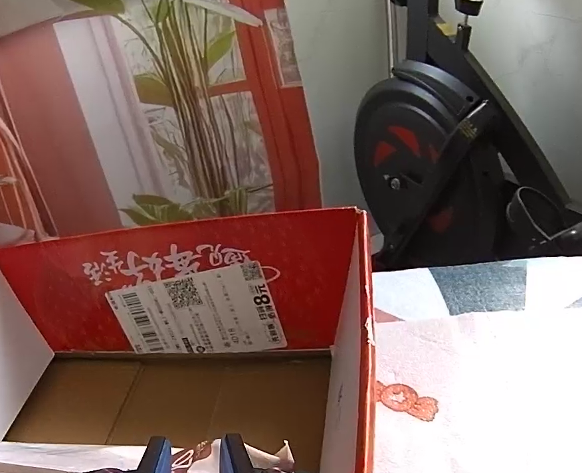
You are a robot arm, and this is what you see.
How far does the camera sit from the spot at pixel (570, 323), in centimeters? I'd say 39.5 cm.
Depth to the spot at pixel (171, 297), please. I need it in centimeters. Somewhere near 37.6 cm.
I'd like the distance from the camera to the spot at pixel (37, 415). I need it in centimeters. That's 36.2 cm.
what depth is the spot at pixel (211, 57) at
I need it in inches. Estimated at 32.4 in.
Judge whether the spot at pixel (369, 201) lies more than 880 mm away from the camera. yes
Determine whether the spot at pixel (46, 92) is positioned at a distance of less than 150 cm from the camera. yes
